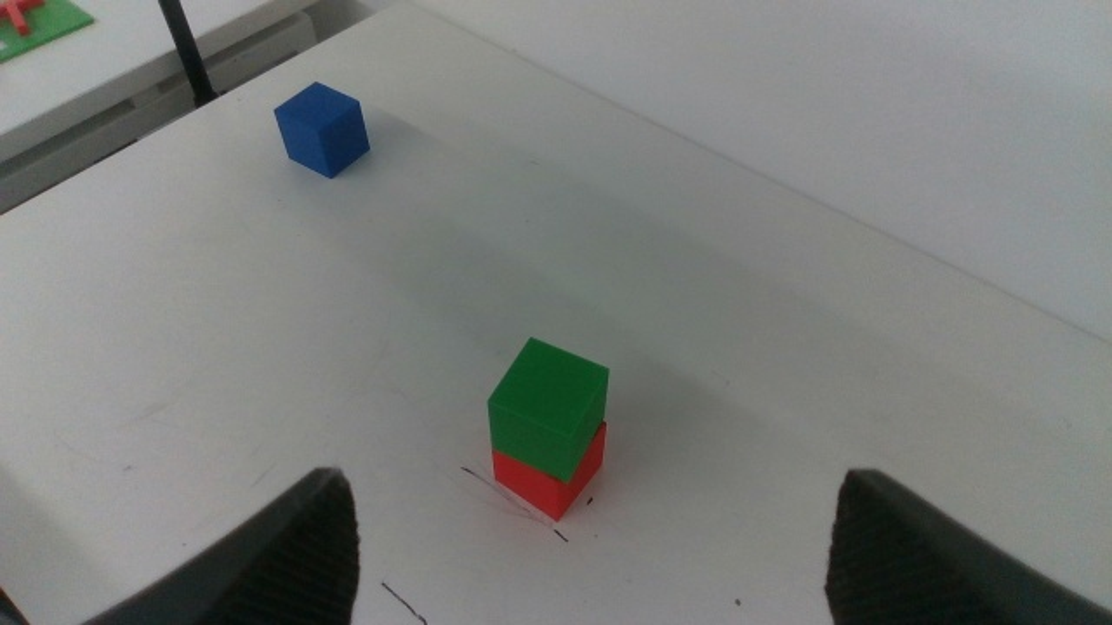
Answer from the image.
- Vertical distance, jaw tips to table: 13.2 inches.
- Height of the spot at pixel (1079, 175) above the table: 4.4 inches.
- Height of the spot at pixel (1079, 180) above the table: 4.3 inches.
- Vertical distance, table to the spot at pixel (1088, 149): 5.2 inches.
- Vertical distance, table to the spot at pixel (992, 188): 3.0 inches.
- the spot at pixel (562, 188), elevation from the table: 0.0 inches.
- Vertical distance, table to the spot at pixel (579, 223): 0.0 inches.
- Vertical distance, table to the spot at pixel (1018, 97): 5.8 inches.
